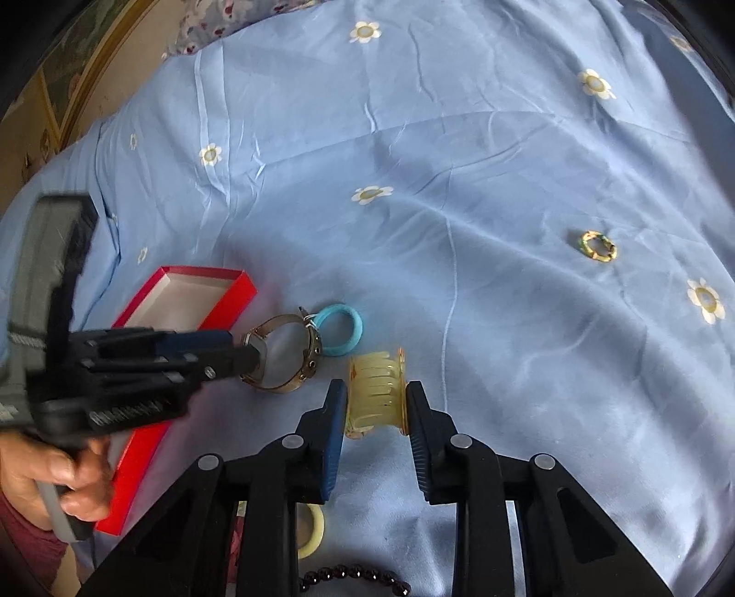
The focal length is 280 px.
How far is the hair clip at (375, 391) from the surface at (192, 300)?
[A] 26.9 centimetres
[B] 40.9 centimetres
A
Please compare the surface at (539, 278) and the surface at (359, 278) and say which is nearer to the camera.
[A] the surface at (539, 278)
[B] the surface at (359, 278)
A
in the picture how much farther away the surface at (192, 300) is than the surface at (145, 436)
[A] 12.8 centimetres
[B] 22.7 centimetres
A
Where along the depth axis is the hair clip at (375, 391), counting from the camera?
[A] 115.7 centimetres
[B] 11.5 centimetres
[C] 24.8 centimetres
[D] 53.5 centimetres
B
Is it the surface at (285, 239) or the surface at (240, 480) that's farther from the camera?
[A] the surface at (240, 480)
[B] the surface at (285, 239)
B
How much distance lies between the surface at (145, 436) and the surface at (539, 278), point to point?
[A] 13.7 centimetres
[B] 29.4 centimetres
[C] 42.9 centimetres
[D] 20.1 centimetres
B
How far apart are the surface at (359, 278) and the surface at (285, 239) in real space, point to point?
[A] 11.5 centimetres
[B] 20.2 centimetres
A
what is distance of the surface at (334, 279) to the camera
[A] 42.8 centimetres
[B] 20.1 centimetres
B
